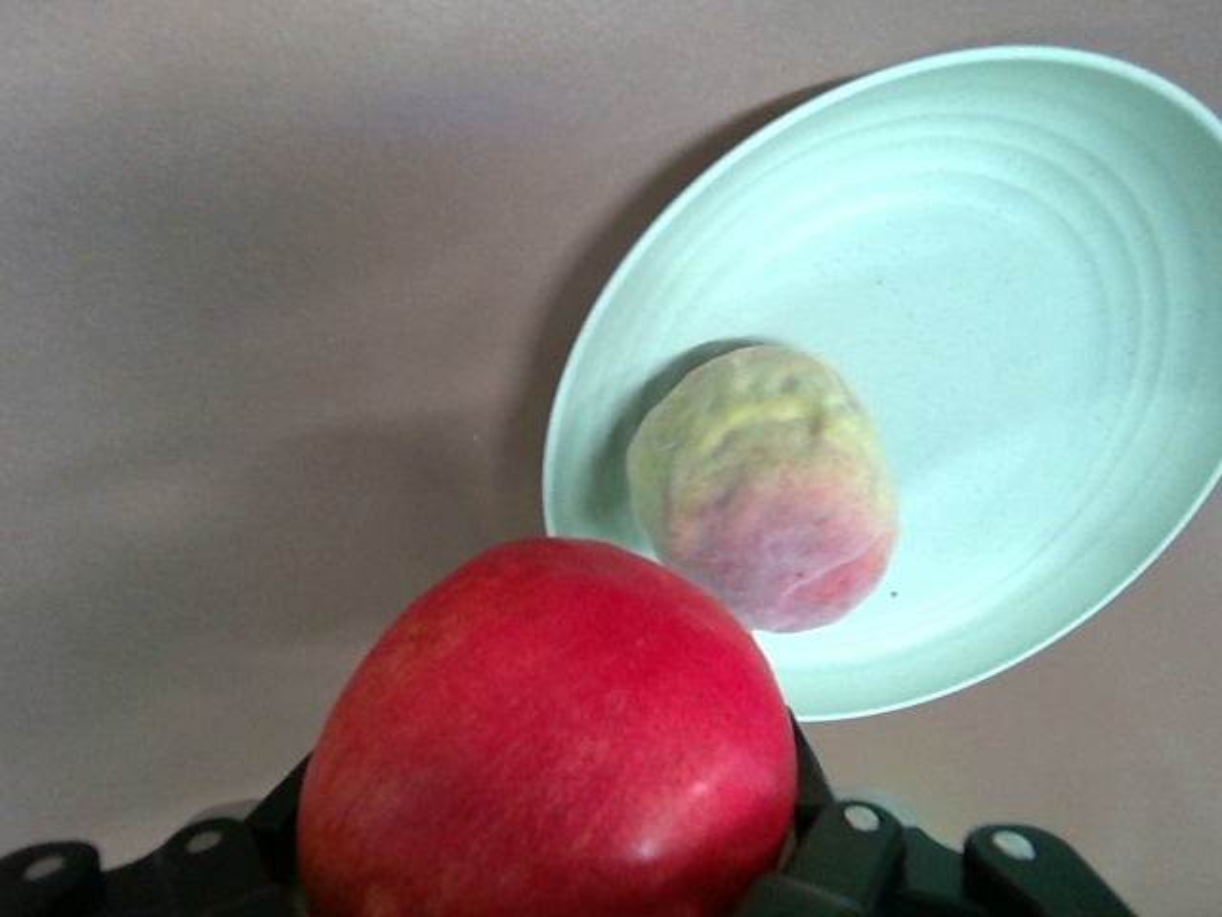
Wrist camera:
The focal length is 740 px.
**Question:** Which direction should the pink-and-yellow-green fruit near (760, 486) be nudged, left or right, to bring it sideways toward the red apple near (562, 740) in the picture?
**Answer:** left

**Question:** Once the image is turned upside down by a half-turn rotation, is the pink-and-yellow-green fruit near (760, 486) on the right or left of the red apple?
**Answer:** left

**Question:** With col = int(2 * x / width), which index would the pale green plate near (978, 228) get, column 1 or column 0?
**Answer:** column 1

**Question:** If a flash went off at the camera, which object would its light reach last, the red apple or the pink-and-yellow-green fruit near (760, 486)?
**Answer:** the pink-and-yellow-green fruit

